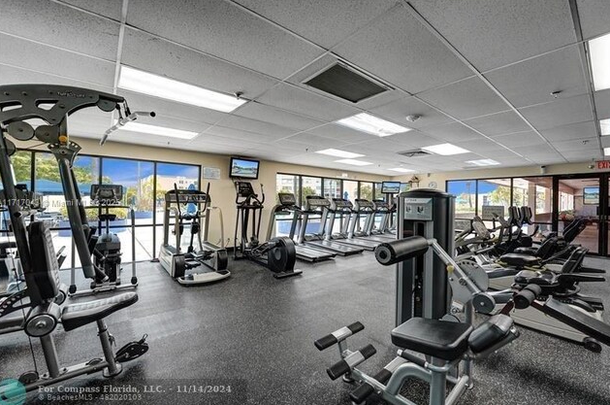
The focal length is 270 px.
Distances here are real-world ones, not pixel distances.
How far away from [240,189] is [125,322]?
3.90m

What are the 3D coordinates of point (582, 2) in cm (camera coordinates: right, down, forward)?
(163, -117, 159)

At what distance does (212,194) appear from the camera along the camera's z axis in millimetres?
6898

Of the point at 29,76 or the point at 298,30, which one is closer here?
the point at 298,30

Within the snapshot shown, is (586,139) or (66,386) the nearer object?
(66,386)

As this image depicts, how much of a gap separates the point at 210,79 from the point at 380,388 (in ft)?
9.82

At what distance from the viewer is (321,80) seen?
8.87ft

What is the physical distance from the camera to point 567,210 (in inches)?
303

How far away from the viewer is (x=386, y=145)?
560 centimetres

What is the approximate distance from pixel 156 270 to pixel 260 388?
160 inches

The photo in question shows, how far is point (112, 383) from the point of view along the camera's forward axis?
6.58ft

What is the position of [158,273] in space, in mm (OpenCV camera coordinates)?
(-2676, 1291, 4937)

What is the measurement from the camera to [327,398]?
6.04 feet

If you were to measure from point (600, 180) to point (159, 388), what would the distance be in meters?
10.3

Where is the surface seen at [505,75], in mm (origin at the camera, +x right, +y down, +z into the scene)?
(1863, -1181, 2513)

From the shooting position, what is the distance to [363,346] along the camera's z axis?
2.50 metres

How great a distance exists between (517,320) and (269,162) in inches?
256

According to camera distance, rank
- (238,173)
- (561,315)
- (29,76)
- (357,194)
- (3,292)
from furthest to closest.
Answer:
(357,194) → (238,173) → (3,292) → (29,76) → (561,315)

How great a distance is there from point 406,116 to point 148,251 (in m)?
6.13

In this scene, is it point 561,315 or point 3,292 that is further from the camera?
point 3,292

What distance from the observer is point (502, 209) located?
5838 millimetres

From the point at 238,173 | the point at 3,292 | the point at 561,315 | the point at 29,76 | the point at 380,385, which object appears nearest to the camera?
the point at 380,385

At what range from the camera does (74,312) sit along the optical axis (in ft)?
6.01
